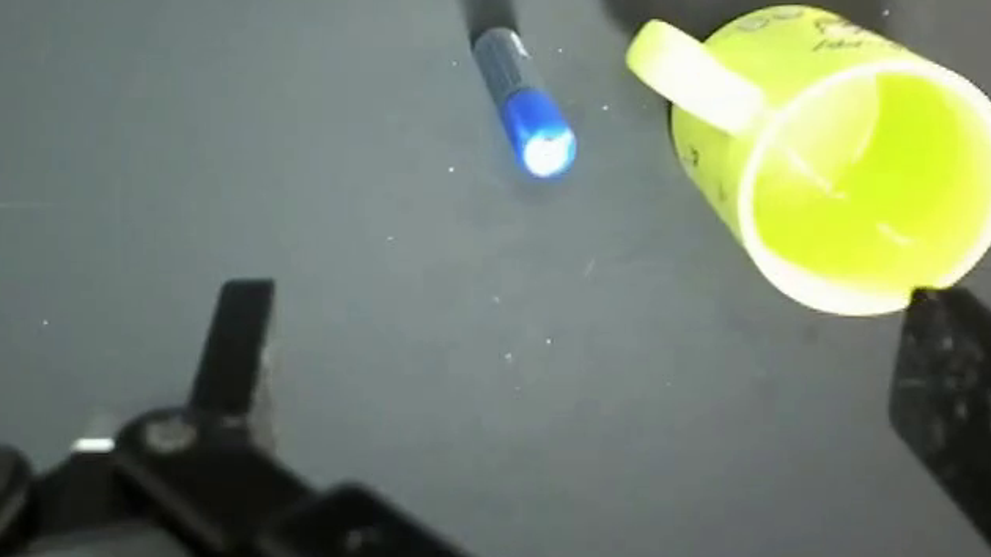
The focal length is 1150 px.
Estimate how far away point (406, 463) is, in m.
0.513
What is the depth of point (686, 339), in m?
0.493
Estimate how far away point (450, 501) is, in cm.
52.0
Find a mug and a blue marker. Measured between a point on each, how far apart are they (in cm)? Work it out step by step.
Mug: pixel (845, 151), depth ≈ 45.4 cm
Blue marker: pixel (530, 117), depth ≈ 33.8 cm
Gap across the image ≈ 13.9 cm
Depth gap = 45.4 − 33.8 = 11.6 cm
Total distance = √(gap across the image² + depth gap²) = √(13.9² + 11.6²) = 18.1 cm
